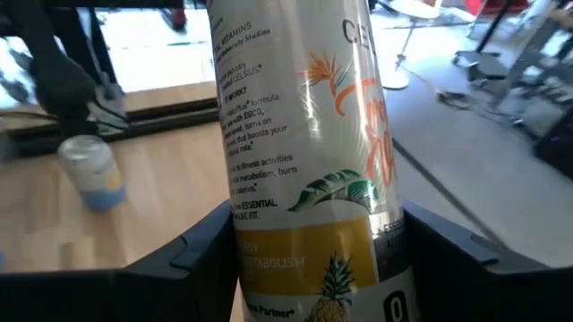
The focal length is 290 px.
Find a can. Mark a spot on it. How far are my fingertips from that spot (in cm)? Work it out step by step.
Where the fingertips would meet: pixel (320, 211), depth ≈ 10.9 cm
Can: pixel (86, 155), depth ≈ 42.2 cm
Forward = object depth − fingertip depth = 42.2 − 10.9 = 31.3 cm
Right of the fingertips ≈ -31.3 cm
Down from the fingertips ≈ -2.8 cm
Total distance = √(forward² + right² + down²) = √(31.3² + (-31.3)² + (-2.8)²) = 44.4 cm
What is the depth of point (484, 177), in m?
1.997
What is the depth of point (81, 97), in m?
0.516
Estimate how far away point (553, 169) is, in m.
2.173
